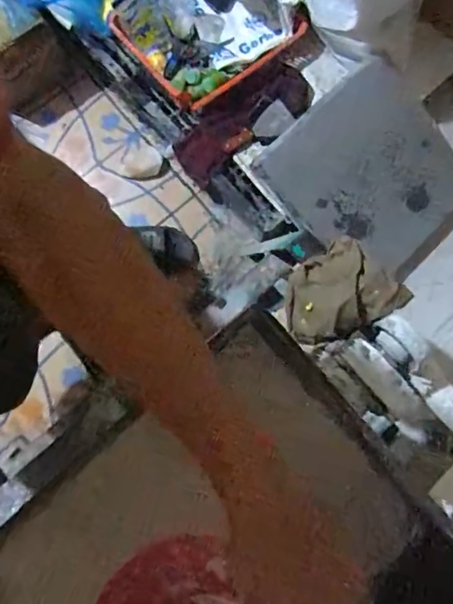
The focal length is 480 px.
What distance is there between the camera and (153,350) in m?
1.288

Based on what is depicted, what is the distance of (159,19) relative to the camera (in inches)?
45.72

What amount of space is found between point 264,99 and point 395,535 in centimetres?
102.3

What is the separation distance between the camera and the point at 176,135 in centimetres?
126.0

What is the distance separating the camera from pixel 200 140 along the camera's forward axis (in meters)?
1.232

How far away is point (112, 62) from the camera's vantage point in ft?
4.054

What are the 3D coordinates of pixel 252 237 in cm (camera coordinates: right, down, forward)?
(7.6, -19.4, 127.8)

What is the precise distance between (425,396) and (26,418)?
98.5 centimetres

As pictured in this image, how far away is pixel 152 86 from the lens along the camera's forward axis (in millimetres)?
1212

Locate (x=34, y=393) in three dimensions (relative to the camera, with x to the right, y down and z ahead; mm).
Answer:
(-479, 203, 1291)

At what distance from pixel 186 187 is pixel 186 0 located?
498 mm

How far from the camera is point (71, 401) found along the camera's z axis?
1.271m

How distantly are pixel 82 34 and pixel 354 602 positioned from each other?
1.325 m

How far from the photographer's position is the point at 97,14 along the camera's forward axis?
1184 millimetres

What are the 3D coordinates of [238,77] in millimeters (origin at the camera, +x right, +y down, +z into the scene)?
(35, -601, 1173)

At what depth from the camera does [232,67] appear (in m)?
1.203
